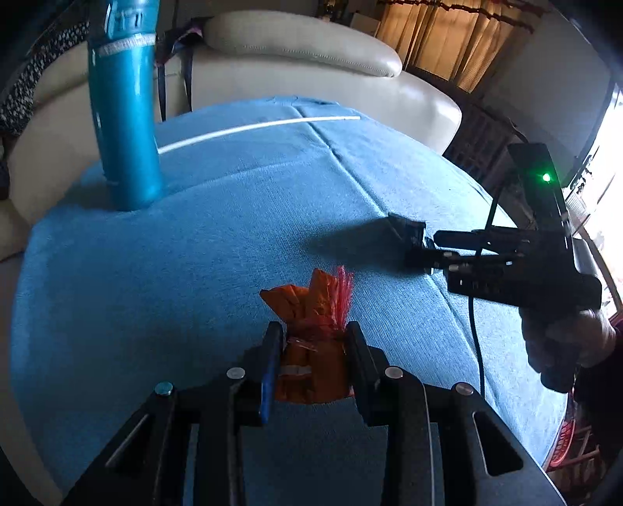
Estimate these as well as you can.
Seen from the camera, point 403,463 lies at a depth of 0.039 m.
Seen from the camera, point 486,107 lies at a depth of 1.137 m.
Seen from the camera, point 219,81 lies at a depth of 0.381 m.
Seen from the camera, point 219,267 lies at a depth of 0.173 m.
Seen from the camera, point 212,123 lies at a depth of 0.325 m.
